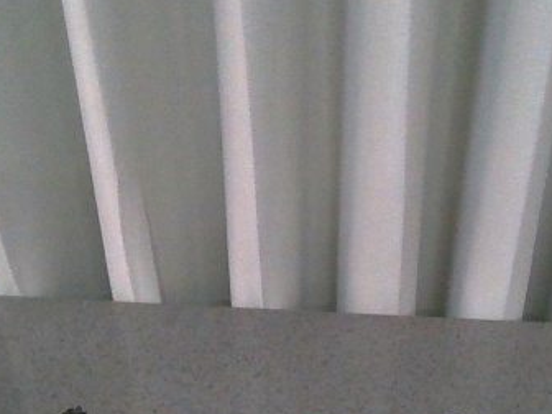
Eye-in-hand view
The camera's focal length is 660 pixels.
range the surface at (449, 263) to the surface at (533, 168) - 13.5cm
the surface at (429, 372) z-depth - 54.9cm
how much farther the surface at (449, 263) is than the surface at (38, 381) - 9.4cm
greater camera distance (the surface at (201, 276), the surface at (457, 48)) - the surface at (201, 276)
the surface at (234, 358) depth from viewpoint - 57.5cm
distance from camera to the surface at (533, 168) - 55.4cm
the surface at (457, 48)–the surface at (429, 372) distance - 27.9cm
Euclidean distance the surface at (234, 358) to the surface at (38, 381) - 16.8cm
